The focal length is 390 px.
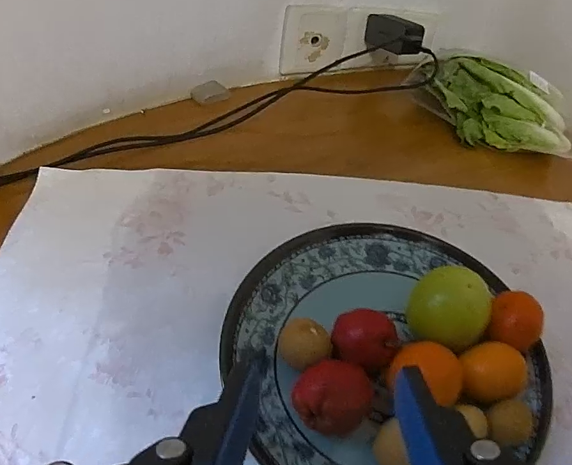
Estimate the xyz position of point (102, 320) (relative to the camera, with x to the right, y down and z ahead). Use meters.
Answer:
(-0.101, 0.045, 0.194)

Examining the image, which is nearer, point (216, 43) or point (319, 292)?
point (319, 292)

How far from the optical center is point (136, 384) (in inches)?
6.70

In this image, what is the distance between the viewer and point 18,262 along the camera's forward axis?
0.217 metres

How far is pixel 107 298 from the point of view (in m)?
0.205

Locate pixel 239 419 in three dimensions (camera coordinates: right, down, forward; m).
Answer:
(-0.013, 0.047, 0.092)

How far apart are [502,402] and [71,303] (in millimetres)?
234

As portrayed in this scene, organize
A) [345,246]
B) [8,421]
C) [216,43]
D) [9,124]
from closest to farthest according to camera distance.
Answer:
[8,421]
[345,246]
[9,124]
[216,43]

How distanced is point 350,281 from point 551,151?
33.0 centimetres

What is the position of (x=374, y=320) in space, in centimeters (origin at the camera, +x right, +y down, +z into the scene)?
(4.0, 3.9, 17.1)

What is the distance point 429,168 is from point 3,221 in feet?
1.203

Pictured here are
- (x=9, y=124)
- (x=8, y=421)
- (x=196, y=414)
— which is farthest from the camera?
(x=9, y=124)

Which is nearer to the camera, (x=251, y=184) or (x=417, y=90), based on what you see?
(x=251, y=184)

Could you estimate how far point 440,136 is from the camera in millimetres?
389

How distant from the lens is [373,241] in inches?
9.26

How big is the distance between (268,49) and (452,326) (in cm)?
36.4

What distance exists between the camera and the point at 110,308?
20.0 centimetres

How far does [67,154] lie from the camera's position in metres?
0.316

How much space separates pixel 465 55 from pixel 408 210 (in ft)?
0.864

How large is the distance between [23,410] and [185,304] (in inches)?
4.23

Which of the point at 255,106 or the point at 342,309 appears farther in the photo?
the point at 255,106

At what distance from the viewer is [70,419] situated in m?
0.152

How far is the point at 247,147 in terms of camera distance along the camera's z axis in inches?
13.20
